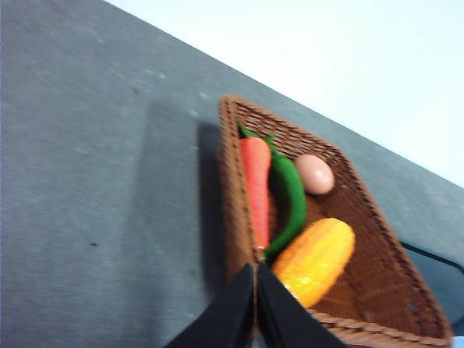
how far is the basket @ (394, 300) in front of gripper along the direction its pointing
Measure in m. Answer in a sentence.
The basket @ (394, 300) is 0.163 m ahead.

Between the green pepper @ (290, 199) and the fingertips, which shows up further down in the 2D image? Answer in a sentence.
In the 2D image, the fingertips appear further down.

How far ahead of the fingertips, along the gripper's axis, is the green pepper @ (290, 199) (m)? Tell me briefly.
Looks like 0.235 m.

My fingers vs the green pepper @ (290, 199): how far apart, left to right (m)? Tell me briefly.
Close to 0.035 m right.

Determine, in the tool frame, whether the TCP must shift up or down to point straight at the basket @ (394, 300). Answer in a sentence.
You'd move down.

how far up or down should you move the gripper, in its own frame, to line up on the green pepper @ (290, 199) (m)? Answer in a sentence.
It's 0.069 m down in the gripper's frame.

